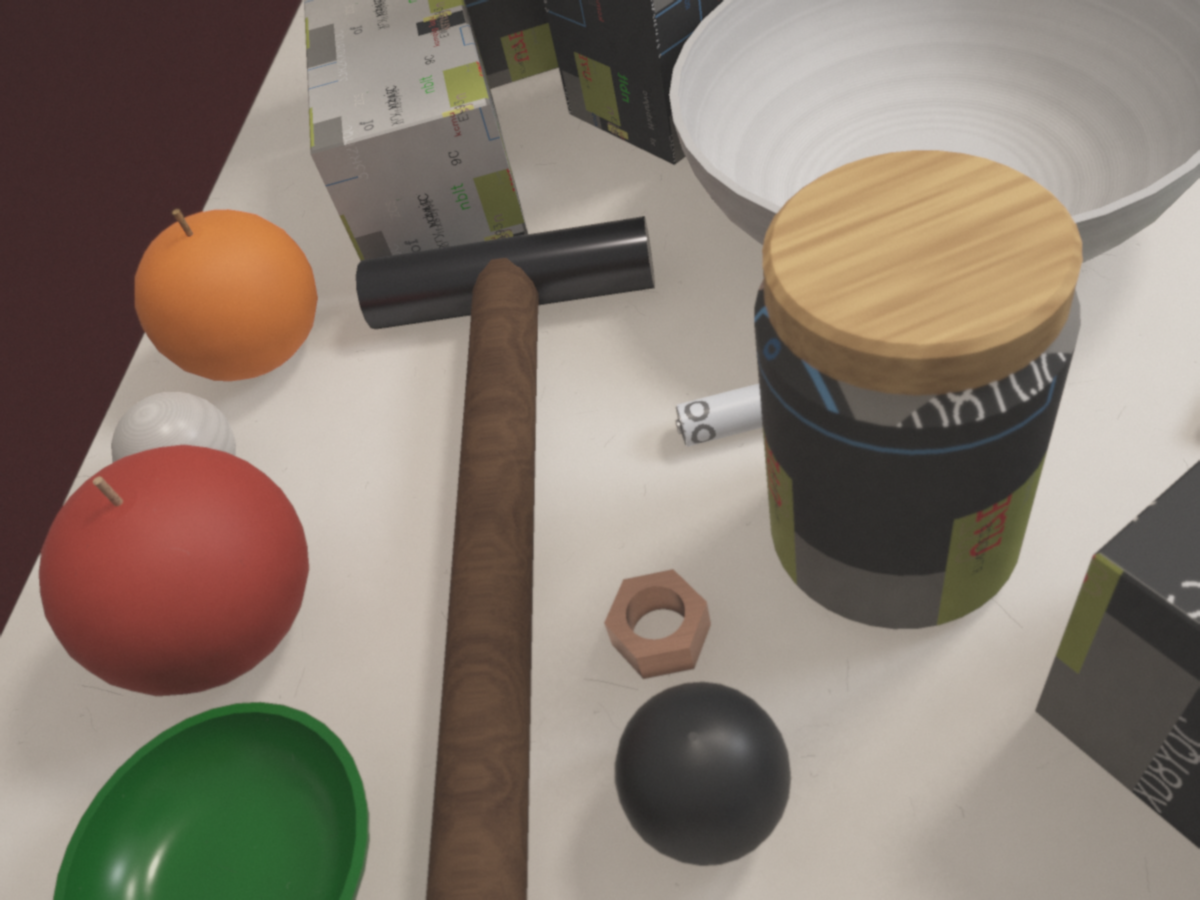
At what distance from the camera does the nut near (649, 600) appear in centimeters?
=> ~29.9cm
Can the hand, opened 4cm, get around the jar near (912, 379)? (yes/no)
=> no
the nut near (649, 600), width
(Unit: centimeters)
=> ~2.8cm
